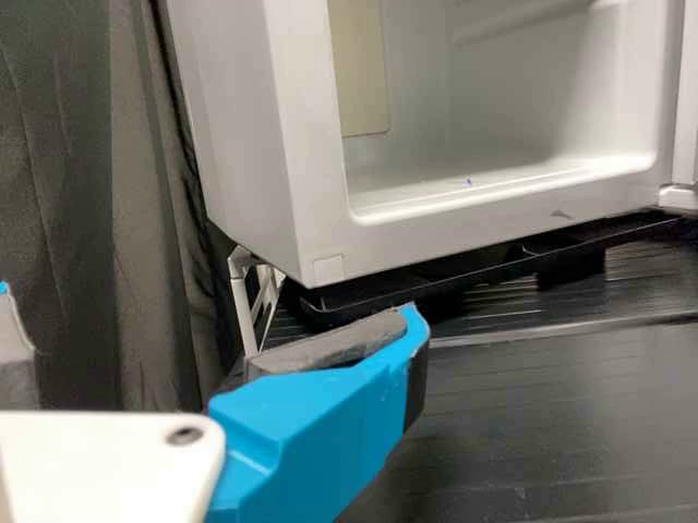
Query: i need the depth for pixel (670, 213)
In mm, please. Return JSON.
Result: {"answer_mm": 413}
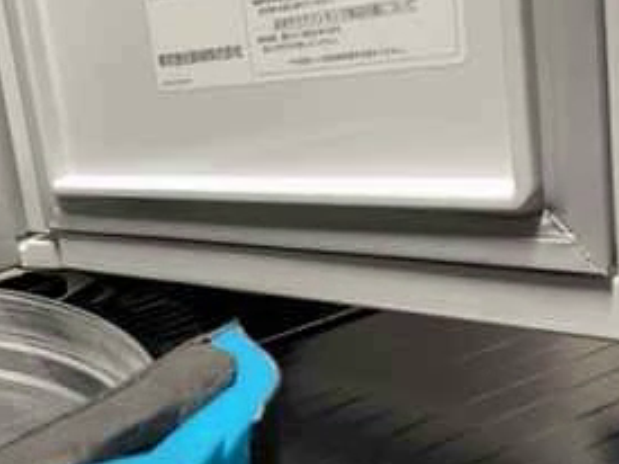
Query: i need the depth for pixel (359, 39)
In mm, please. Return JSON.
Result: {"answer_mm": 329}
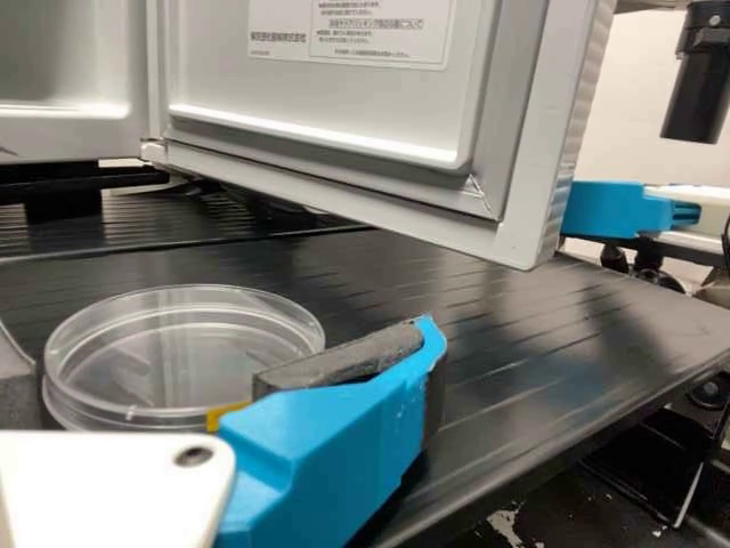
Query: i need the depth for pixel (510, 178)
In mm, please. Return JSON.
Result: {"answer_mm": 225}
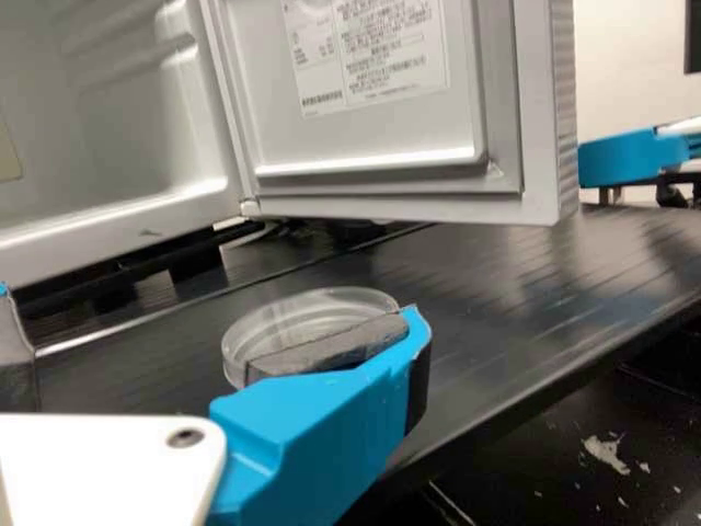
Query: i need the depth for pixel (90, 254)
In mm, please. Return JSON.
Result: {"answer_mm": 413}
